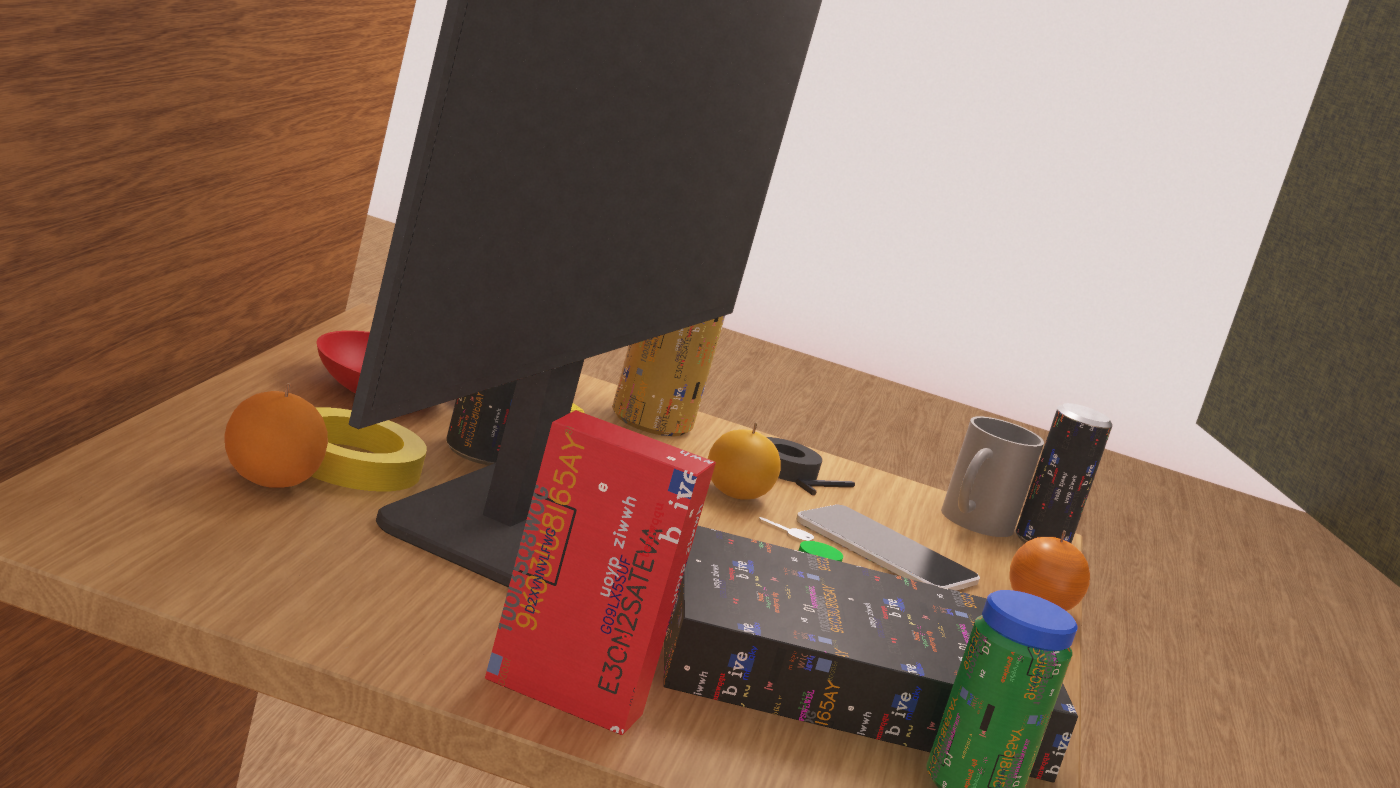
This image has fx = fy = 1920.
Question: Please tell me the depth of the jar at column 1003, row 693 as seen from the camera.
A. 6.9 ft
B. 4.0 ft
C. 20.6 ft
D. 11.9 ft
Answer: B

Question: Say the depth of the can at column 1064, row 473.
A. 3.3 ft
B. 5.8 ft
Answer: B

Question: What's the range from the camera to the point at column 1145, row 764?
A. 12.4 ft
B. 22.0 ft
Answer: A

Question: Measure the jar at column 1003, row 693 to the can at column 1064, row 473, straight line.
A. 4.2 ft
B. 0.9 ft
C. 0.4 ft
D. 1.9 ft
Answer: D

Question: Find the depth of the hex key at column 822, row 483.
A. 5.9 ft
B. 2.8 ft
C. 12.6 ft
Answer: A

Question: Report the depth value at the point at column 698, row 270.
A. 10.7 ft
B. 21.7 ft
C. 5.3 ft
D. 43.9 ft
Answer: C

